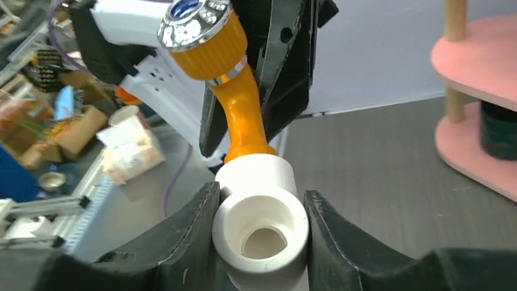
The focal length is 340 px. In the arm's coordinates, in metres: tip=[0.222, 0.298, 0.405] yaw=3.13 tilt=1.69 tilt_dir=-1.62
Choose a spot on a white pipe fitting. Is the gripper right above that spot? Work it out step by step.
White pipe fitting: at (260, 227)
Where the gripper would land: (263, 194)
Gap right in the image ≈ 0.000 m
Gap up in the image ≈ -0.020 m
Image right, in the arm's axes = (cos(yaw), sin(yaw)) = (cos(3.13), sin(3.13)) = (-1.000, 0.012)
Image up, in the arm's axes = (-sin(yaw), cos(yaw)) = (-0.012, -1.000)
Move = gap right * image right + gap up * image up = 0.000 * (-1.000, 0.012) + (-0.020) * (-0.012, -1.000) = (0.000, 0.020) m
Target = tip + move = (0.222, 0.298) + (0.000, 0.020) = (0.222, 0.318) m
Distance to move = sqrt(0.000^2 + 0.020^2) = 0.02000 m
Lined up (within 0.02 m)? 0.02000 >= 0.02, so no
